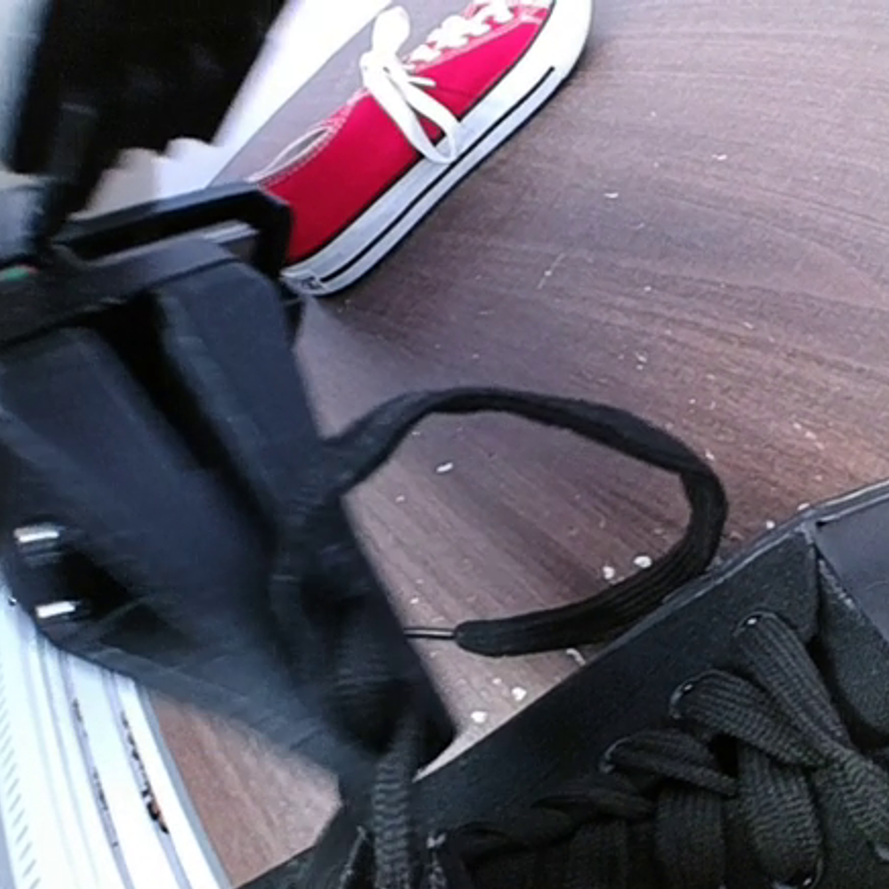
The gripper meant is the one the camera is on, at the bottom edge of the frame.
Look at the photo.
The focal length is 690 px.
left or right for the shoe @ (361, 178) It's left for the shoe @ (361, 178).
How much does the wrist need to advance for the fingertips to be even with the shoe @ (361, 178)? The shoe @ (361, 178) is 276 mm ahead.
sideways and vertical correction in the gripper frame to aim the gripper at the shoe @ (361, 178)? The gripper should go 20 mm to the left and 97 mm up.
